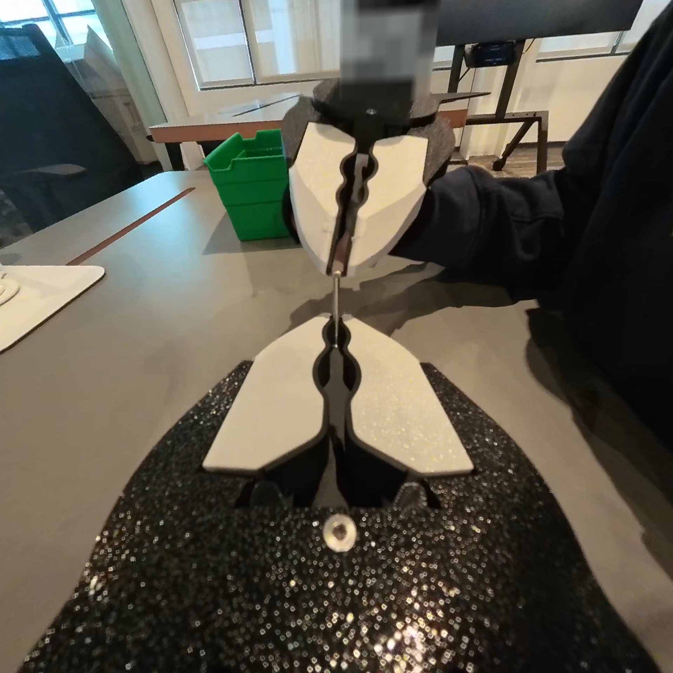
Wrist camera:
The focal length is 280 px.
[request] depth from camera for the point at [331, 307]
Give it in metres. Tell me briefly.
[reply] The point at [331, 307] sits 0.280 m from the camera.
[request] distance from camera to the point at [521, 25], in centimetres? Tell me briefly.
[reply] The depth of the point at [521, 25] is 185.6 cm.
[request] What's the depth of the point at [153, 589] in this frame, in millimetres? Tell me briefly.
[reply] Looking through the camera, the point at [153, 589] is about 43 mm away.
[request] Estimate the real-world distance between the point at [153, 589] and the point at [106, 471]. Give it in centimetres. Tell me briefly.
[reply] Straight-line distance, the point at [153, 589] to the point at [106, 471]: 17.7 cm.
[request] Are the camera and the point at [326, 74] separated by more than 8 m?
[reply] No.
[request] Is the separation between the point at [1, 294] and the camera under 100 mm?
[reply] No.
